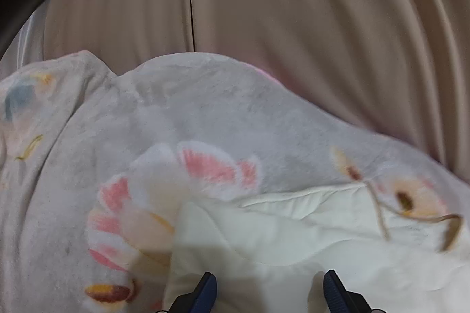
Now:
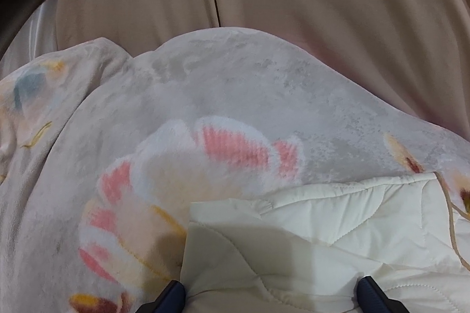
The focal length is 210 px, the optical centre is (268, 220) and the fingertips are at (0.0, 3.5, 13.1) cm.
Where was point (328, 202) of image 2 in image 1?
[280, 203]
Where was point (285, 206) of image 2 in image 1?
[249, 206]
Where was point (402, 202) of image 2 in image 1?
[335, 203]
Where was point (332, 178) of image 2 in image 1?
[282, 188]
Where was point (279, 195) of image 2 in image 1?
[244, 200]
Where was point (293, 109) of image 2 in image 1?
[254, 131]
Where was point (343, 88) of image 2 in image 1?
[298, 108]
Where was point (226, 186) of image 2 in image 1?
[204, 196]
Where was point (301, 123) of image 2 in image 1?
[260, 144]
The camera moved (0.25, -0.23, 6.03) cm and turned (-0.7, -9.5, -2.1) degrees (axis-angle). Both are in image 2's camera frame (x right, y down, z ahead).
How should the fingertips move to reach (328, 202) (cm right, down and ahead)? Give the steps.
Same point in image 1: (280, 203)
Lens distortion: too large to triangulate
Depth by eye: about 14.0 cm
Right of the camera = (x - centre x) * depth / focal length = (328 - 268) * 14.0 / 210 = 4.0 cm
Down from the camera = (y - centre y) * depth / focal length = (202 - 220) * 14.0 / 210 = -1.2 cm
From the fingertips = (right, down, depth) - fingertips = (4.0, -1.2, 14.0) - (0.0, 3.5, 13.1) = (4.0, -4.7, 0.9) cm
Between the fingers? no
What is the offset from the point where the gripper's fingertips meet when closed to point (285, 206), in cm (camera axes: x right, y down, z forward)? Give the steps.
Same point in image 1: (249, 206)
Lens distortion: small
Corrected for the turn = (249, 206) rotated by (0.7, 9.5, 2.1) degrees = (284, 203)
Disparity in y = 203 - 206 = -3 px, too small to triangulate
Depth by eye: about 13.7 cm
Right of the camera = (x - centre x) * depth / focal length = (285 - 268) * 13.7 / 210 = 1.1 cm
Down from the camera = (y - centre y) * depth / focal length = (206 - 220) * 13.7 / 210 = -0.9 cm
From the fingertips = (right, down, depth) - fingertips = (1.1, -0.9, 13.7) - (0.0, 3.5, 13.1) = (1.1, -4.4, 0.6) cm
Between the fingers? no
